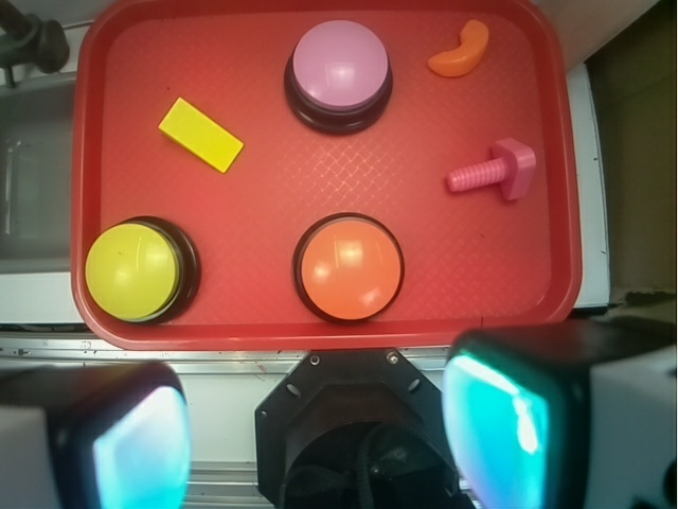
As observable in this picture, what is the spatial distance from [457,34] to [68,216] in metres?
0.37

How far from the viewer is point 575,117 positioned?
29.9 cm

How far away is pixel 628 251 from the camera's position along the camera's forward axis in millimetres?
281

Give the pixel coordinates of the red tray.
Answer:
(317, 325)

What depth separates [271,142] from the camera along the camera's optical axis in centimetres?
28.8

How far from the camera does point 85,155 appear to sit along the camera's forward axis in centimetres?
27.6

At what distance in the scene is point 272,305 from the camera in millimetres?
283

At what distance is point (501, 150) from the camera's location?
0.877 ft

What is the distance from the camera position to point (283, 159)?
28.8 cm

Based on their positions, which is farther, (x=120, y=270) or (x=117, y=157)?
(x=117, y=157)

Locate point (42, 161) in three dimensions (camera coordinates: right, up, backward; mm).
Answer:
(-244, 86, -287)

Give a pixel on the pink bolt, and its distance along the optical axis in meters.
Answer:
[496,171], 0.266 meters

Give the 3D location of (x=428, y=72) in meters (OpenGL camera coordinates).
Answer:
(0.091, 0.160, -0.293)

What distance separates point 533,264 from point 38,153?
0.44 metres

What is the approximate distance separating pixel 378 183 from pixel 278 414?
7.82 inches

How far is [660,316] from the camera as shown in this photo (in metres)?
0.26

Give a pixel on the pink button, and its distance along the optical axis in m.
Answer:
(339, 73), 0.255 m

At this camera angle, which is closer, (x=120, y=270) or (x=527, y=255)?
(x=120, y=270)

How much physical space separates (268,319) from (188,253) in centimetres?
8.1
